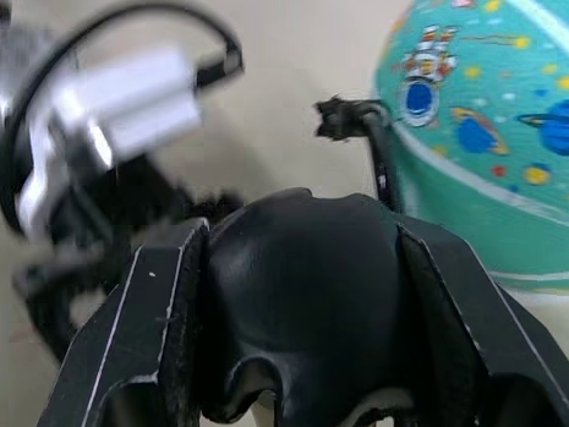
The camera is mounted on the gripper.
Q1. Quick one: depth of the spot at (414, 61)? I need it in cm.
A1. 20.8 centimetres

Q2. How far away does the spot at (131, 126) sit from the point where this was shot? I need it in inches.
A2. 5.7 inches

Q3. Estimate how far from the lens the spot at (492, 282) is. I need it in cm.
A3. 6.9 centimetres

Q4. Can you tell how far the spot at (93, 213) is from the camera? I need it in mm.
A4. 168 millimetres

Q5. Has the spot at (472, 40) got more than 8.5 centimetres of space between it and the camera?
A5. yes

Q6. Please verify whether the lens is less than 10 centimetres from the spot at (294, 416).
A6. yes

